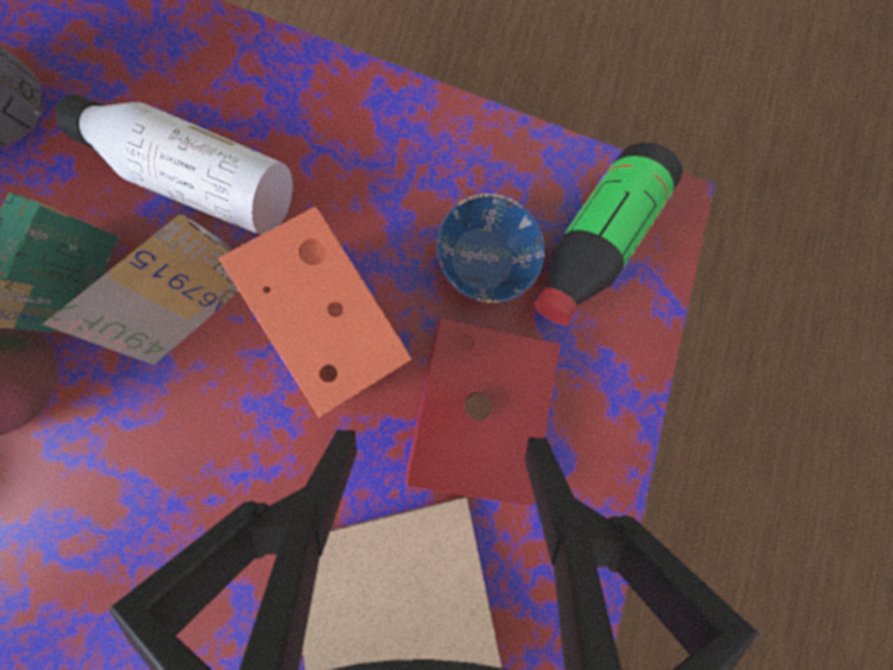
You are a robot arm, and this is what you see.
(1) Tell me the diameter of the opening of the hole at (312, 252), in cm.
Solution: 1.6 cm
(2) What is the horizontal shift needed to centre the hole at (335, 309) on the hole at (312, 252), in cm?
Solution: 3.6 cm
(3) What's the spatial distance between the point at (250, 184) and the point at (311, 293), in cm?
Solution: 9.0 cm
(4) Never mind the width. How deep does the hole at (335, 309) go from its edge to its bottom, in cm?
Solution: 0.5 cm
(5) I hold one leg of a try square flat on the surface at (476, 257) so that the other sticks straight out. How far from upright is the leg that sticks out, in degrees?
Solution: 0 deg
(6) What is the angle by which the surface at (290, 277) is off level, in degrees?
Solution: 0 deg
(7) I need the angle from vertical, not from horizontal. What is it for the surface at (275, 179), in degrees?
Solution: 0 deg
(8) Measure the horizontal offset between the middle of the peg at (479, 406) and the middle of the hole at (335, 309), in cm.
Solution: 11.3 cm
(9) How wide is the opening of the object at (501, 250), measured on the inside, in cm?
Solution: 7.9 cm
